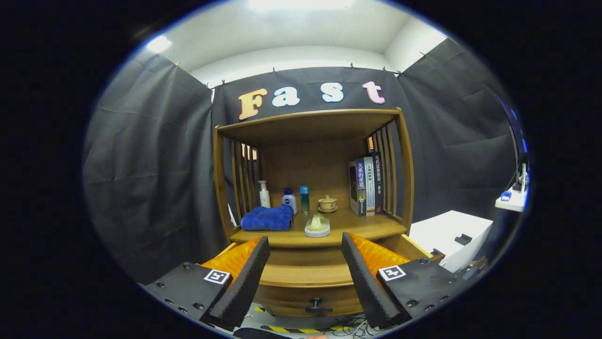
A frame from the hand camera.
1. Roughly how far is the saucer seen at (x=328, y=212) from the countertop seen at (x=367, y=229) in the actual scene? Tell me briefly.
Estimated: 24 centimeters.
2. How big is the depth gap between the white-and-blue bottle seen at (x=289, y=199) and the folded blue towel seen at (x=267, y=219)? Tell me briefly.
by 21 centimeters
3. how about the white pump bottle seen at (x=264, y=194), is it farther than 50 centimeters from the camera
yes
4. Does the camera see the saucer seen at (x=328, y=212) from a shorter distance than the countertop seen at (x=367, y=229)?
no
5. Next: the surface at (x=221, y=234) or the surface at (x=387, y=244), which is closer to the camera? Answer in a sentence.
The surface at (x=387, y=244) is closer to the camera.
